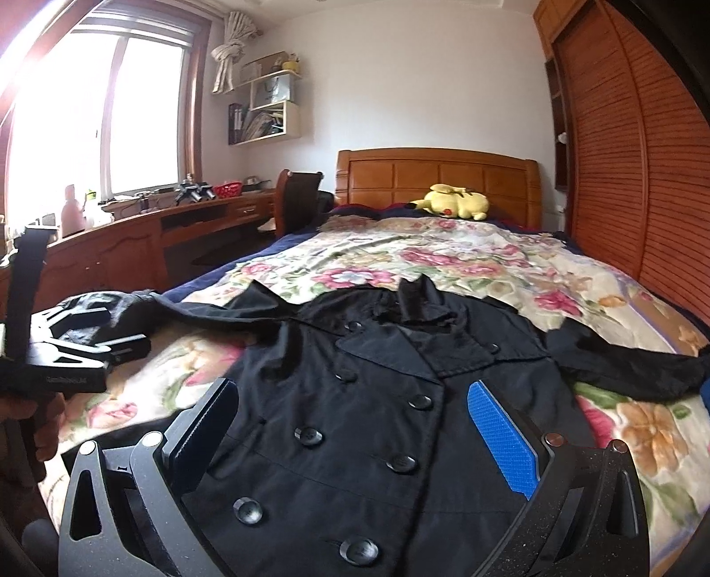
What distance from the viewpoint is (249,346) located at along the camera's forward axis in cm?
39.0

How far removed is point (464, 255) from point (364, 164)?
1.137 meters

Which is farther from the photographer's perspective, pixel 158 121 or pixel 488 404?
pixel 158 121

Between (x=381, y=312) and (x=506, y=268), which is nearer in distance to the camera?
(x=381, y=312)

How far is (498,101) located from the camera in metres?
1.287

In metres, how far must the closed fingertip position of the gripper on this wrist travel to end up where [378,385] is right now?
0.195

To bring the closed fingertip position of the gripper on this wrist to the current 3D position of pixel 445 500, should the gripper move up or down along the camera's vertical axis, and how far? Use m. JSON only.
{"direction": "down", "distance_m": 0.114}

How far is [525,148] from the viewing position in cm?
136.3

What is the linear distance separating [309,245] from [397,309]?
2.367 ft

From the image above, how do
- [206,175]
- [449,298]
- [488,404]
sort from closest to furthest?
[488,404]
[449,298]
[206,175]

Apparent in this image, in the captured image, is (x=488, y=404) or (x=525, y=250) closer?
(x=488, y=404)

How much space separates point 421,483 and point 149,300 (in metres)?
0.533

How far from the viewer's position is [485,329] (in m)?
0.397

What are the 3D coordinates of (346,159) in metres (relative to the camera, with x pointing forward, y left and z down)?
(1.740, 0.058, -1.001)

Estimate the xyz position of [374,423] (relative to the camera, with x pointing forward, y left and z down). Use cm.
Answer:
(25.3, -1.9, 11.9)

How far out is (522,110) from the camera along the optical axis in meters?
1.251

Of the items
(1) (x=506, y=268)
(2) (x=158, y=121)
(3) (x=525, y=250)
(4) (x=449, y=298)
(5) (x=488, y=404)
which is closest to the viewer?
(5) (x=488, y=404)

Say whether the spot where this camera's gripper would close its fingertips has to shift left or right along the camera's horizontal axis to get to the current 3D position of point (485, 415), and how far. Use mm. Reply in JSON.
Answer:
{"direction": "right", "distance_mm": 49}

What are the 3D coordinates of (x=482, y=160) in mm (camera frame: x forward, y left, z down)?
(1463, -821, -917)

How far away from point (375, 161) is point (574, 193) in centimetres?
128.6

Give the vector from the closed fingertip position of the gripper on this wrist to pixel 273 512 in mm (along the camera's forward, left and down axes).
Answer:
(29, 64, 125)

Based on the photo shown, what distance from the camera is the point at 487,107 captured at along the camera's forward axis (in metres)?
1.337

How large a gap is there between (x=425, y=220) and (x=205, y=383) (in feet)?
4.470

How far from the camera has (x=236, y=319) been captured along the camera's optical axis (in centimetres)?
39.9

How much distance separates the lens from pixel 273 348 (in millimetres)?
376

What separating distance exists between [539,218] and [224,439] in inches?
74.61

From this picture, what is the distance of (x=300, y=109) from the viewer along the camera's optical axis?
1712 mm
